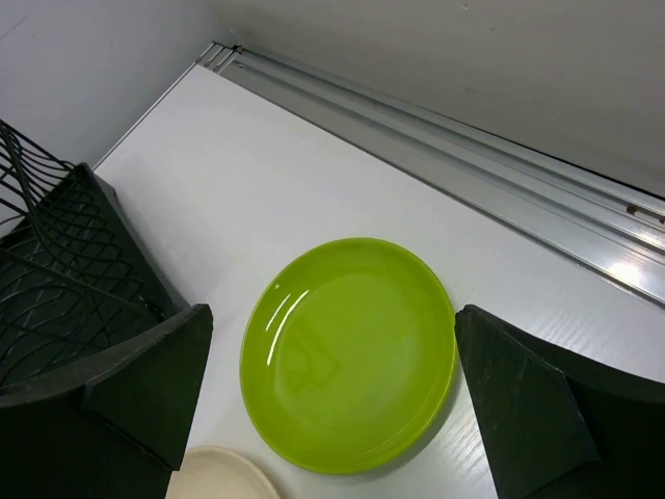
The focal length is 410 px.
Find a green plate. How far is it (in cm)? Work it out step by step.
Pixel: (349, 350)
Endpoints: (348, 239), (348, 472)
Size in the image = 472 - 239 = 233 px
True size ≈ 14.8 cm
Depth = focal length · true size / size in the image = 410 · 14.8 / 233 = 26.0 cm
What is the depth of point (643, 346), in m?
0.20
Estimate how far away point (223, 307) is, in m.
0.33
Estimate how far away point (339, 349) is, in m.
0.27
